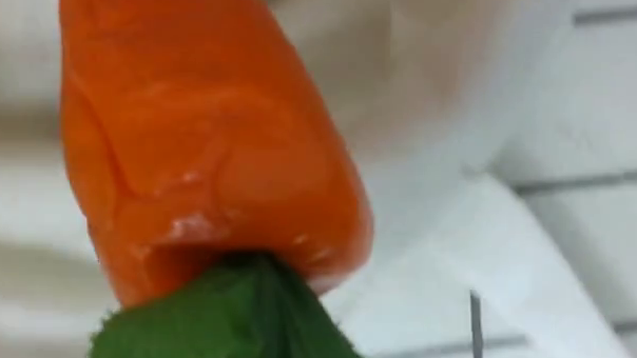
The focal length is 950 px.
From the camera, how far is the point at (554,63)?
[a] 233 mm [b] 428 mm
a
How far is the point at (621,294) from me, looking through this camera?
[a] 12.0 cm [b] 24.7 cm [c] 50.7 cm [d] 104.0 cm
b
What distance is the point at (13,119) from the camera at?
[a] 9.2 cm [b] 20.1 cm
b
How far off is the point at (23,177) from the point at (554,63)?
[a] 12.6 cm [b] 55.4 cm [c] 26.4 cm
a
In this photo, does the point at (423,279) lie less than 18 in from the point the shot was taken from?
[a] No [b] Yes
b
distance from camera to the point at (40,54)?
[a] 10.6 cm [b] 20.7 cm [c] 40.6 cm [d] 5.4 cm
b
